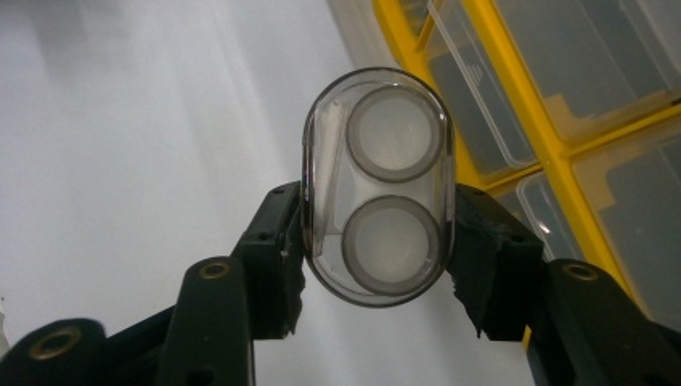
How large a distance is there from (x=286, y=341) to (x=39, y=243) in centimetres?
20.9

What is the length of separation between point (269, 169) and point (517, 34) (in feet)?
0.64

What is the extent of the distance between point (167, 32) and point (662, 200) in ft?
1.17

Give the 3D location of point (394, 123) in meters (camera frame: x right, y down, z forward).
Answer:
(0.012, -0.016, 0.080)

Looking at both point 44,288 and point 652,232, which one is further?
point 44,288

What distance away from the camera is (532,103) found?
6.77 inches

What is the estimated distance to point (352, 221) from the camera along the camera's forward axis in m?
0.08

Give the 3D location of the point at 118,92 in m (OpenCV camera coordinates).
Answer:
(-0.189, -0.085, 0.295)

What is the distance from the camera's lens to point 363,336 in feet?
0.87

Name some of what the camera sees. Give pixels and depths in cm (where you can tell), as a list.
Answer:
- clear oval case [378,193]
- organizer [562,161]: 16.6 cm

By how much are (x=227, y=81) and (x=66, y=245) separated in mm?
183

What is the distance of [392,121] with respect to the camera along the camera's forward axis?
8.0 cm

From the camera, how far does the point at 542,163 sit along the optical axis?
17.6cm

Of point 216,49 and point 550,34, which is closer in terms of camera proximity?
point 550,34

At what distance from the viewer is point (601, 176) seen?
0.15m

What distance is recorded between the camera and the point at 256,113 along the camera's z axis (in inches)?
11.59

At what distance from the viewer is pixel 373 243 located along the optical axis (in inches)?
3.05

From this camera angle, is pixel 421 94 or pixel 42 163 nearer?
pixel 421 94
